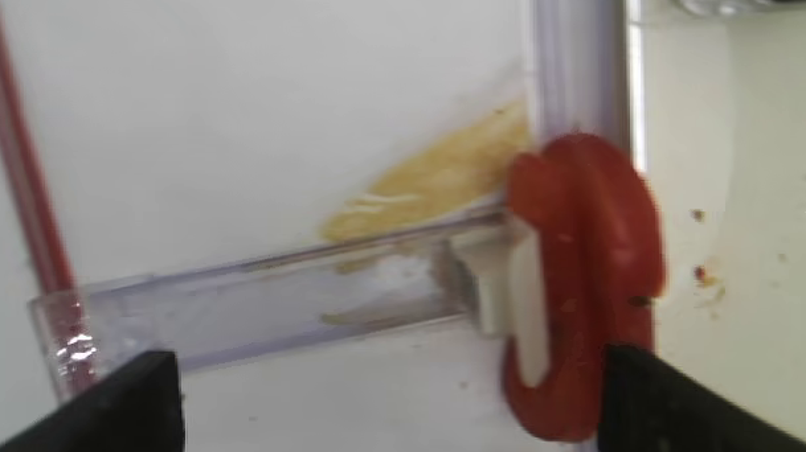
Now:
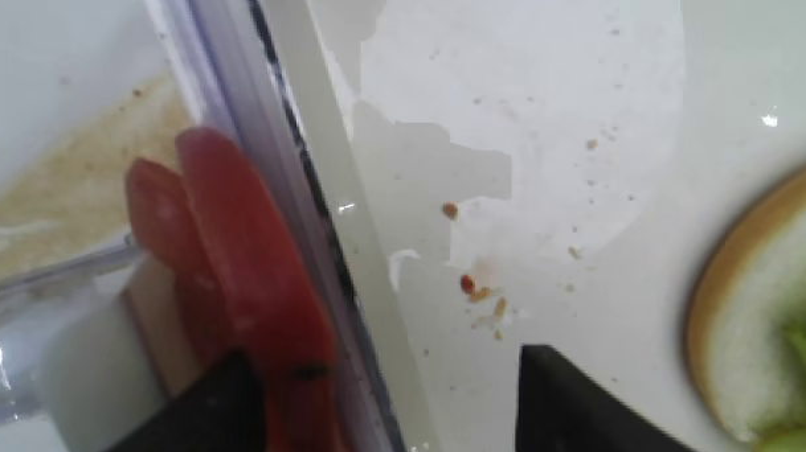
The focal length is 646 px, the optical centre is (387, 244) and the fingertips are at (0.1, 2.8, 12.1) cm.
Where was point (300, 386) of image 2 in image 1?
[630, 309]
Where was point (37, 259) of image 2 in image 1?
[399, 222]
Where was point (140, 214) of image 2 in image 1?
[519, 191]
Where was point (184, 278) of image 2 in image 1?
[548, 235]
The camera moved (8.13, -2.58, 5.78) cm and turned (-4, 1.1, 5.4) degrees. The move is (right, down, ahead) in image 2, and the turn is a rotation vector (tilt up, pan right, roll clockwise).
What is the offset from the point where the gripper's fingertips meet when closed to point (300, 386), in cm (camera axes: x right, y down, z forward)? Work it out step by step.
Same point in image 1: (630, 309)
Lens distortion: small
Corrected for the turn = (630, 309) rotated by (4, -1.1, -5.4) degrees = (618, 241)
Parallax in x = 618 − 300 = 318 px
Pixels from centre = 618 − 387 = 231 px
Depth = (focal length × move right − pixels from centre × move ahead) ÷ parallax = (646 × 8.13 − 231 × 5.78) ÷ 318 = (5251.98 − 1335.18) ÷ 318 = 3916.8 ÷ 318 = 12.3 cm
Right of the camera = (x − centre x) × depth ÷ focal length = (300 − 387) × 12.3 ÷ 646 = -1.7 cm
Down from the camera = (y − centre y) × depth ÷ focal length = (386 − 244) × 12.3 ÷ 646 = 2.7 cm
From the fingertips = (right, down, depth) − fingertips = (-1.7, 2.7, 12.3) − (0.1, 2.8, 12.1) = (-1.8, -0.1, 0.2) cm
Between the fingers? yes
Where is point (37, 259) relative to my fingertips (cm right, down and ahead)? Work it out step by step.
Same point in image 1: (399, 222)
Lens distortion: small
Corrected for the turn = (399, 222) rotated by (4, -1.1, -5.4) degrees = (382, 176)
Parallax in x = 382 − 37 = 345 px
Pixels from centre = 382 − 387 = -5 px
Depth = (focal length × move right − pixels from centre × move ahead) ÷ parallax = (646 × 8.13 − (-5) × 5.78) ÷ 345 = (5251.98 − (-28.9)) ÷ 345 = 5280.88 ÷ 345 = 15.3 cm
Right of the camera = (x − centre x) × depth ÷ focal length = (37 − 387) × 15.3 ÷ 646 = -8.3 cm
Down from the camera = (y − centre y) × depth ÷ focal length = (259 − 244) × 15.3 ÷ 646 = 0.4 cm
From the fingertips = (right, down, depth) − fingertips = (-8.3, 0.4, 15.3) − (0.1, 2.8, 12.1) = (-8.4, -2.4, 3.2) cm
Between the fingers? no
